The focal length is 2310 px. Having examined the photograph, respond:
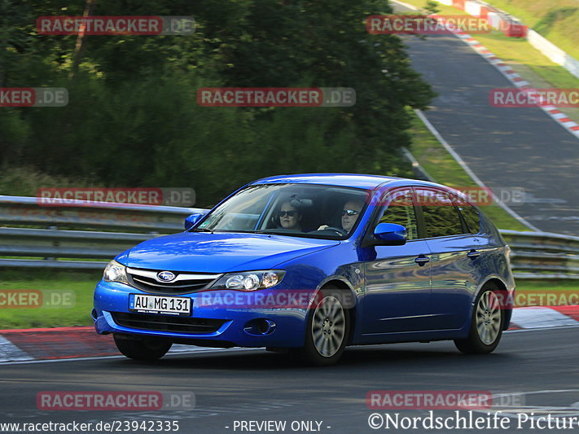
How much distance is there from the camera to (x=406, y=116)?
57.2m

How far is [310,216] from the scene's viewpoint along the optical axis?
18.9 m

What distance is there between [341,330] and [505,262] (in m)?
4.54

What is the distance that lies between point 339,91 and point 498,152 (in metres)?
19.9

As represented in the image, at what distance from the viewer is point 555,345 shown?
76.1 ft

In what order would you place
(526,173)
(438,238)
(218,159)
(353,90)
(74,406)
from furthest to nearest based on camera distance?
(526,173) → (353,90) → (218,159) → (438,238) → (74,406)

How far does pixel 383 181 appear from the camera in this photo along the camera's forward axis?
20.2 m

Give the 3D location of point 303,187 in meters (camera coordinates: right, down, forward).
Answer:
(0.12, -0.25, 19.56)

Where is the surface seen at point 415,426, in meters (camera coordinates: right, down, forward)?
(0.70, 1.16, 12.83)

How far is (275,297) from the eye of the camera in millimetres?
16828

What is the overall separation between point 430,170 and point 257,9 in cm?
1447

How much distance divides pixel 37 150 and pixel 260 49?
15252 millimetres

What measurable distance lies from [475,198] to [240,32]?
7.66 meters

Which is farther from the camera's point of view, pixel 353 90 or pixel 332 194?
pixel 353 90

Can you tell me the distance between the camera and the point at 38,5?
45.9m

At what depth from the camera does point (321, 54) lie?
55536 millimetres

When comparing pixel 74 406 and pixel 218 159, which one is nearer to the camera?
pixel 74 406

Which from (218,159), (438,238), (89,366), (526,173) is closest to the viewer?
(89,366)

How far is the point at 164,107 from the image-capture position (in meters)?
39.8

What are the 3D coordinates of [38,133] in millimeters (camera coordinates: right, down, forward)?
(-4199, -1391, 38604)

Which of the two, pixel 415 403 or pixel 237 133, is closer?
pixel 415 403

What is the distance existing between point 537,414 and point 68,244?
12.6m

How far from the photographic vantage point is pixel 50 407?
13.3 m
